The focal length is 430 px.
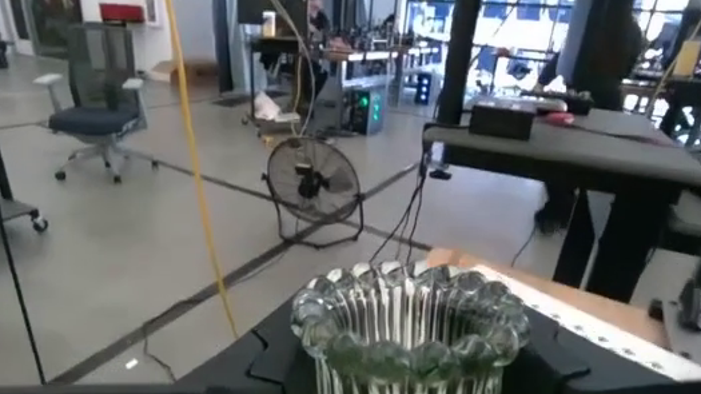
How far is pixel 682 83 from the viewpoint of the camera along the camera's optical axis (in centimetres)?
282.5

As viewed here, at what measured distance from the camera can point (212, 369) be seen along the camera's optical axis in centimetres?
6.1

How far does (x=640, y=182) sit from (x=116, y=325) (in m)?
1.785

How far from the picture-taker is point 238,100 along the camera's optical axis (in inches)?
222.14

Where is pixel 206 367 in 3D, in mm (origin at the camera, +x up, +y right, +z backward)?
(-25, -21, -62)

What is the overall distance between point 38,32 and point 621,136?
6.788 m

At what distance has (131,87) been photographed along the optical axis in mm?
2989

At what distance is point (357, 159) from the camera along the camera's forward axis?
386.1cm

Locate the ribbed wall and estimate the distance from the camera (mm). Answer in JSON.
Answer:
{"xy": [342, 374], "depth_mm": 67}

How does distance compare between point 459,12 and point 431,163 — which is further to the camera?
point 431,163

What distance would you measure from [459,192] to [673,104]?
1508 mm

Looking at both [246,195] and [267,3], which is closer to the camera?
[246,195]

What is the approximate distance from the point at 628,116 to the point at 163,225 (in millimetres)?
2303

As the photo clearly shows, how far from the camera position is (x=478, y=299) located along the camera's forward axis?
87 millimetres

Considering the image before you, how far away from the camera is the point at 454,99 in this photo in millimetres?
838

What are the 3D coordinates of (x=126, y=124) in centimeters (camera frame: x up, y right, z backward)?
(50.1, -155.9, -298.8)

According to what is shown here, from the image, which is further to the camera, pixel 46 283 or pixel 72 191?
pixel 72 191

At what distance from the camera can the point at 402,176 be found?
11.590 feet
